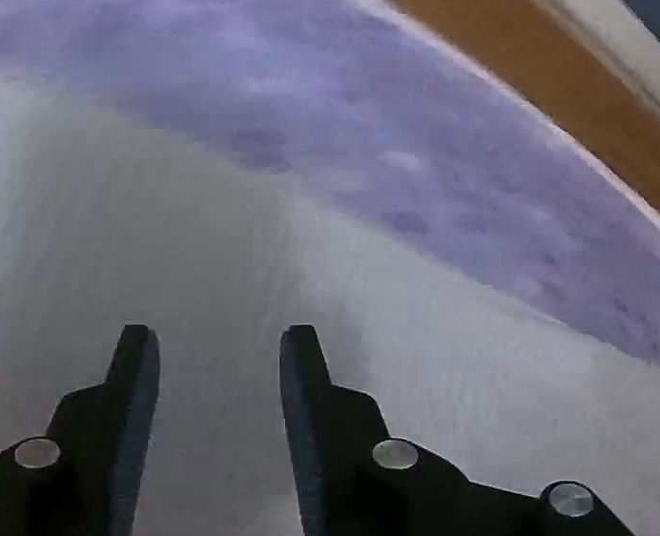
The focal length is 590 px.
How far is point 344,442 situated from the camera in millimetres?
95

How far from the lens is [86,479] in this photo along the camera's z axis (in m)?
0.078

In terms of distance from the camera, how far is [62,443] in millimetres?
84

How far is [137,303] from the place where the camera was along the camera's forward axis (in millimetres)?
257

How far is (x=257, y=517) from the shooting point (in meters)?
0.239

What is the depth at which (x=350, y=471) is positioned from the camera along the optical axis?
0.292 ft
